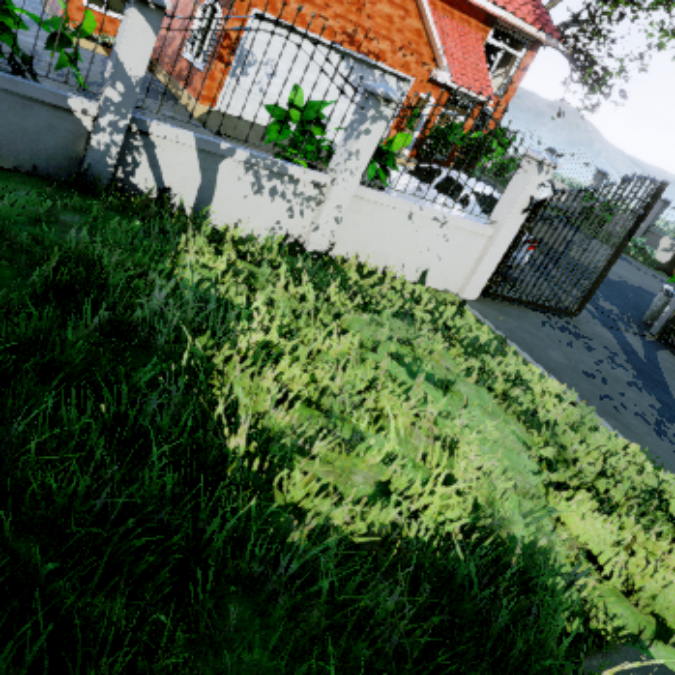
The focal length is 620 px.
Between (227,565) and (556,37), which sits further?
(556,37)

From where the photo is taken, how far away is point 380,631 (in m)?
3.13

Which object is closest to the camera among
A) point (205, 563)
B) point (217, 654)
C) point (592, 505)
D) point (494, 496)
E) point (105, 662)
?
point (105, 662)

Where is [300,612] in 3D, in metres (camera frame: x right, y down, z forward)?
(-0.21, 1.36, 3.32)

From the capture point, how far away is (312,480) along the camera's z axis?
167 inches

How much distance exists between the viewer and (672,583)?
567 centimetres

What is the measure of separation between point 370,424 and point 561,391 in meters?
4.44

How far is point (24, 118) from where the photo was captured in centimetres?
611

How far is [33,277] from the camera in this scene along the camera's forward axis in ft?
14.2

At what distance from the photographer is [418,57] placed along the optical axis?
16.4 metres

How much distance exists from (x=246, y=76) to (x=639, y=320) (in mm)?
10987

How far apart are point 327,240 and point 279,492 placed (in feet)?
17.8

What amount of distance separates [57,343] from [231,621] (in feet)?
6.72

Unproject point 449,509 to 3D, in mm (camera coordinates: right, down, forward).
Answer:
(709, 1115, 4483)

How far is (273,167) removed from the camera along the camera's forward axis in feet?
25.9

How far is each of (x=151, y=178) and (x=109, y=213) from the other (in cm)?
98

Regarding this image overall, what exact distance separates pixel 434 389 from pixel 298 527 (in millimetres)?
3148

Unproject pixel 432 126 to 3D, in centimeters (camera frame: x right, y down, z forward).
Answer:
(340, -784, 2277)

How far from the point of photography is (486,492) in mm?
4936

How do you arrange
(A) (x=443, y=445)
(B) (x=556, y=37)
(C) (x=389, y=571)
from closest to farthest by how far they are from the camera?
(C) (x=389, y=571) → (A) (x=443, y=445) → (B) (x=556, y=37)

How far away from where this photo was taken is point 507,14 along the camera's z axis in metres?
23.2

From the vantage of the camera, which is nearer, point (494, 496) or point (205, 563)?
point (205, 563)

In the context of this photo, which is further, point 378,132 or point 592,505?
point 378,132
